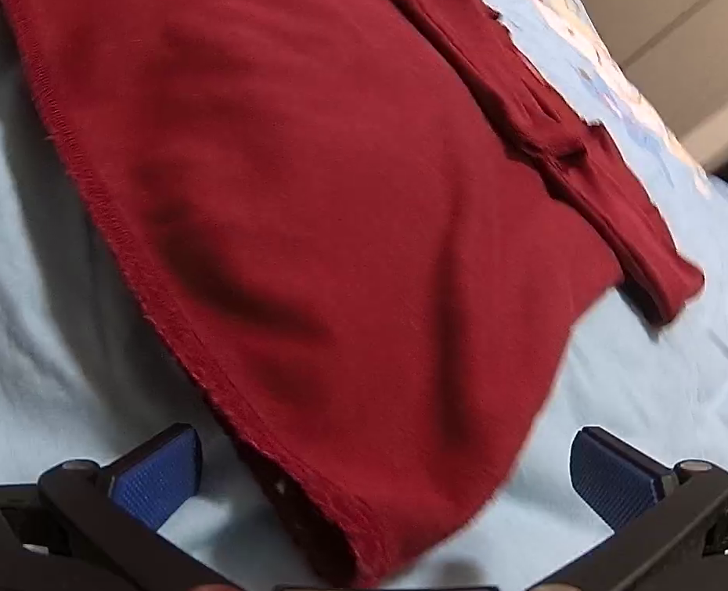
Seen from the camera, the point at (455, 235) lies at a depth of 22.9 cm.
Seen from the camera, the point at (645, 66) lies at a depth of 261.9 cm.
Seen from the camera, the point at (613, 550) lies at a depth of 6.5 cm.
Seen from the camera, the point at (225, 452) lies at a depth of 14.0 cm.
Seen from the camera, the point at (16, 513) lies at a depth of 7.6 cm.
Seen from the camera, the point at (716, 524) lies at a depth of 7.4 cm.
